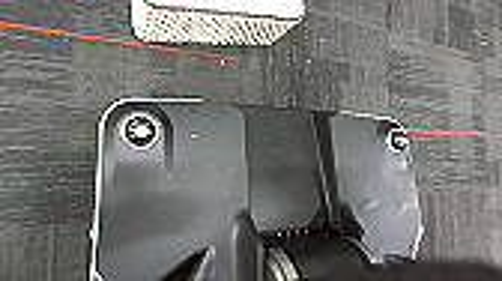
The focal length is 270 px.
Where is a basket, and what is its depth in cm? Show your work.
Location: (216, 22)
Edge pixels: (132, 22), (300, 22)
Size in the image = 300 − 132 = 168 px
Actual size ≈ 39.6 cm
Distance = focal length × actual size ÷ size in the image = 270 × 39.6 ÷ 168 = 63.6 cm
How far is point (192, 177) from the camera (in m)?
0.431
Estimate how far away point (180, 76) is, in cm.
70.9
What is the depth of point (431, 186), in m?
1.082
